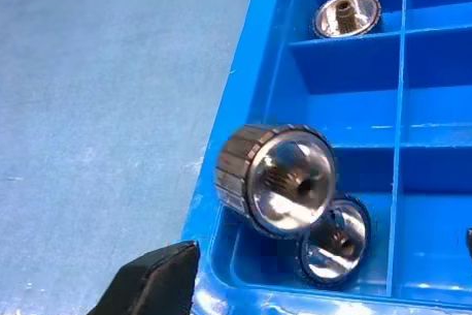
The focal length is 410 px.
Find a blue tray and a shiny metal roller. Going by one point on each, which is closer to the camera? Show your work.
Blue tray: at (471, 115), depth ≈ 17.5 cm
Shiny metal roller: at (274, 169), depth ≈ 11.4 cm
Compare the depths: 11.4 < 17.5
Closer: shiny metal roller
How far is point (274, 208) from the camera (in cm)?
11.5
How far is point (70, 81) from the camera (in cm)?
27.4
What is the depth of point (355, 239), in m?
0.147
